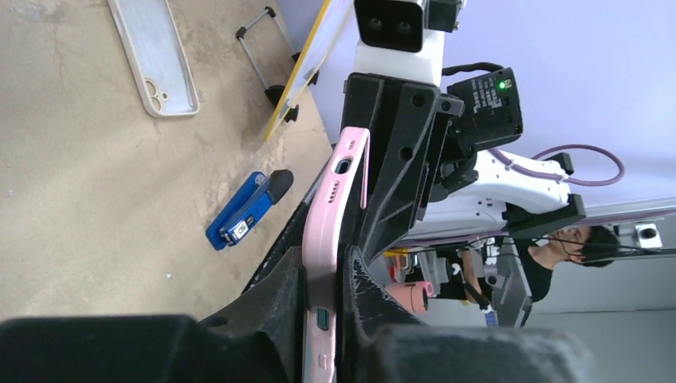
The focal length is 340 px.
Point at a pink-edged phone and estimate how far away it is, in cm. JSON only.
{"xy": [329, 201], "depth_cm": 12.0}
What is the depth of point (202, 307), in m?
0.40
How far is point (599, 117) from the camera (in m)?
0.67
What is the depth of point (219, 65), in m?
0.49
